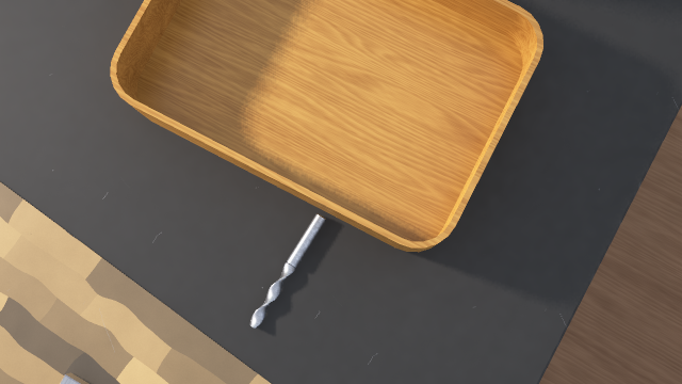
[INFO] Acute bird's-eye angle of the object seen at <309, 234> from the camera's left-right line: 58°
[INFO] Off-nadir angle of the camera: 7°
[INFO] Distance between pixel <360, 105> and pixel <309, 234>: 104 mm
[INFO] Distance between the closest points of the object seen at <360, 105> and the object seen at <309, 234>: 4 mm
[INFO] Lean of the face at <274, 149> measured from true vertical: 90°
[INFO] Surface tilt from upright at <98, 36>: 90°
